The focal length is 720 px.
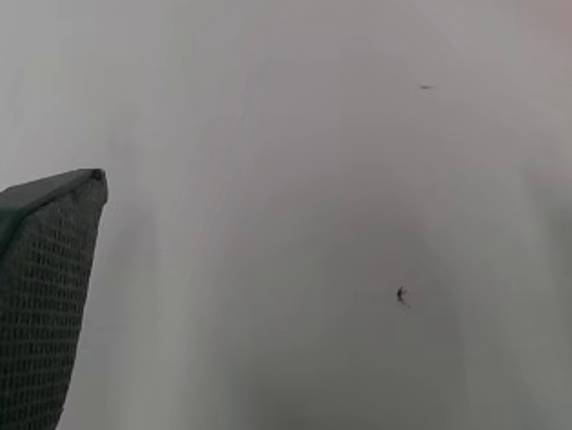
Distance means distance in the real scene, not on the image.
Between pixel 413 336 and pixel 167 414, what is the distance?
1.52 inches

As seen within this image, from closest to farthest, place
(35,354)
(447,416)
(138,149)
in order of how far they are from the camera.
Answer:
(35,354) < (447,416) < (138,149)

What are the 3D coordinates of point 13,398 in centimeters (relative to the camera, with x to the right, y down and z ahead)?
(-2.7, 1.8, 7.3)

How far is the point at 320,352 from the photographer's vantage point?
0.112 m

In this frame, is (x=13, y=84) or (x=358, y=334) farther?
(x=13, y=84)

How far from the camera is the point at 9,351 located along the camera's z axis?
0.236 ft

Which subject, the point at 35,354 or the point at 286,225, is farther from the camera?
the point at 286,225

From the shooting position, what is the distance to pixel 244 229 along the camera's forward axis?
0.123m

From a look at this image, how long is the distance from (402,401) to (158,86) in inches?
2.95

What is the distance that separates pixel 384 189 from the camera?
12.8cm

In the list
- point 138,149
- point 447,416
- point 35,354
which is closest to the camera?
point 35,354

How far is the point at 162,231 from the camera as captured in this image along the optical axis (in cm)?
12.3

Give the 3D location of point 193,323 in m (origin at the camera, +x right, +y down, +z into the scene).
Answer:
(-0.014, 0.017, 0.114)

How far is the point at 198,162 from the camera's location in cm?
13.1

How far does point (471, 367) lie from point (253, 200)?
0.148 ft

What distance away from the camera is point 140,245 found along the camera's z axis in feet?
0.397

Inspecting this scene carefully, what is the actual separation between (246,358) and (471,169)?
53 millimetres

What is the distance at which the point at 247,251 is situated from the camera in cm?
12.1

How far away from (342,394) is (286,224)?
3.0 centimetres

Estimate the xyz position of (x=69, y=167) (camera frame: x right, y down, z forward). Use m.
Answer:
(-0.039, -0.009, 0.129)

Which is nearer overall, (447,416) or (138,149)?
(447,416)

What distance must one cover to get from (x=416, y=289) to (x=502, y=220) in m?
0.020

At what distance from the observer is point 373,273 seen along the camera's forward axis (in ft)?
0.392
